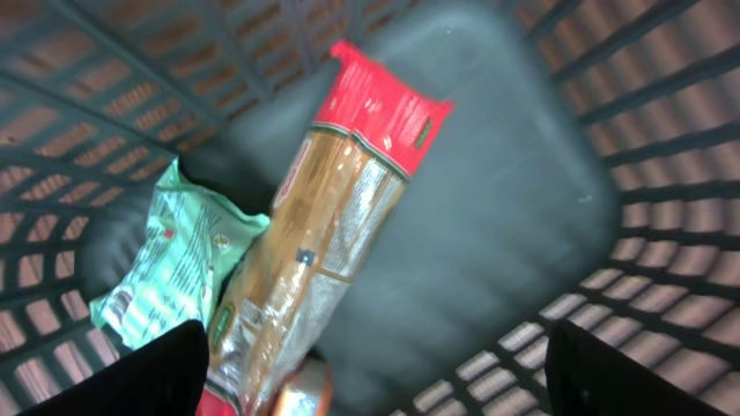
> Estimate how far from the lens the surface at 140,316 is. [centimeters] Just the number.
24.0
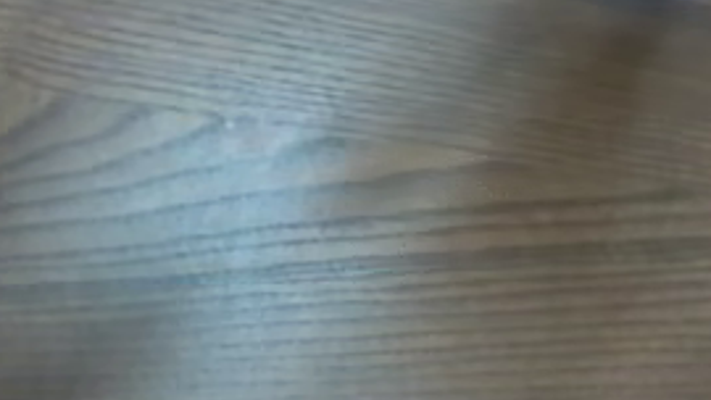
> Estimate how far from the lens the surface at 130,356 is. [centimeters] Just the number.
34.1
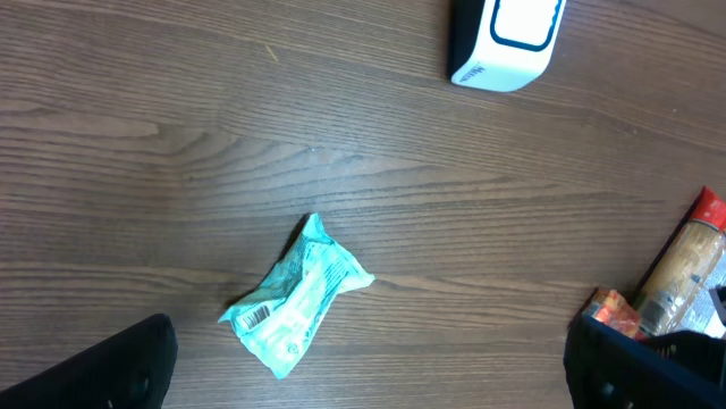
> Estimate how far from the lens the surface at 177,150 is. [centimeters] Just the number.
32.0
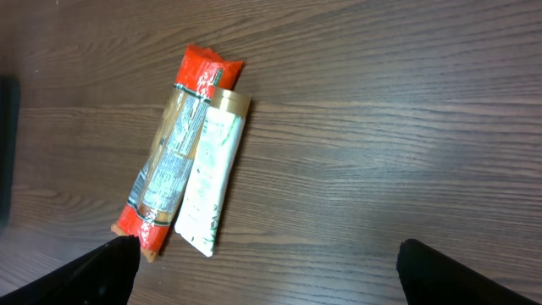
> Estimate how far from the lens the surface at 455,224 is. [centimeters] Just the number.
26.9
